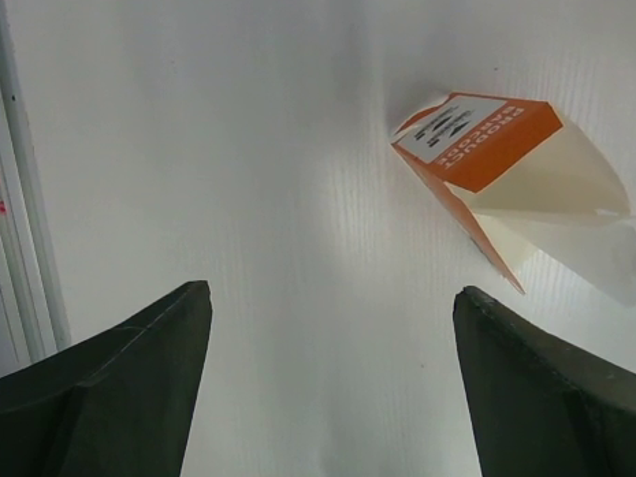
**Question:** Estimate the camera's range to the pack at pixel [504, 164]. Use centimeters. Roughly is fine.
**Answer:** Depth: 21 cm.

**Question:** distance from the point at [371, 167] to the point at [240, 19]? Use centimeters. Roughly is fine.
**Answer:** Somewhere around 12 cm.

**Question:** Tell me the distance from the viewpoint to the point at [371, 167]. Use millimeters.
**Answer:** Somewhere near 348 mm.

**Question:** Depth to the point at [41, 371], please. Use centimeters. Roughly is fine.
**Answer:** Estimated at 9 cm.

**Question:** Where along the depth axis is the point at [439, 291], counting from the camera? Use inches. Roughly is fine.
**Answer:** Roughly 15 in.

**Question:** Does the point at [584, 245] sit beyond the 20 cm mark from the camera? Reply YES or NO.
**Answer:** YES

